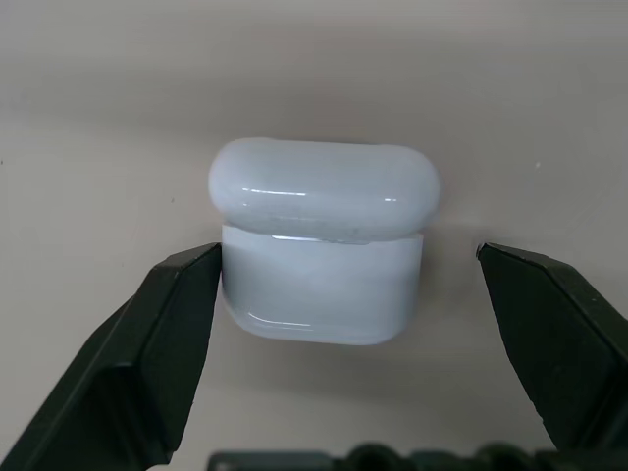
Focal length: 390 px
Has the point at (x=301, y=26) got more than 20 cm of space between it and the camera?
No.
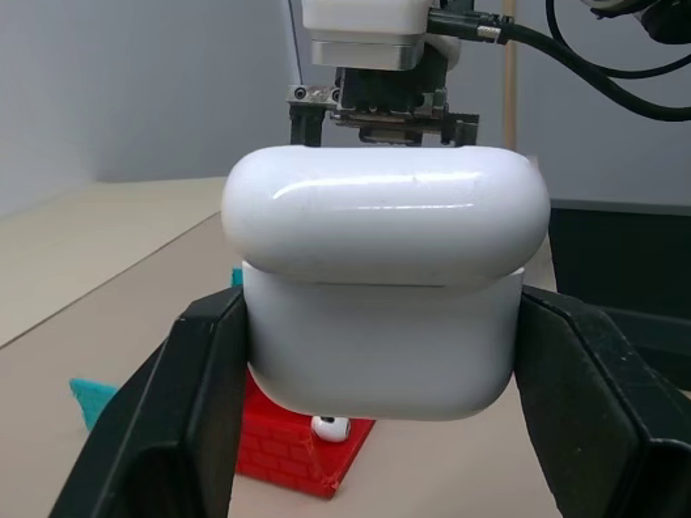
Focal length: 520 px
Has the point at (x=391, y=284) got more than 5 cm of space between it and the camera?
Yes.
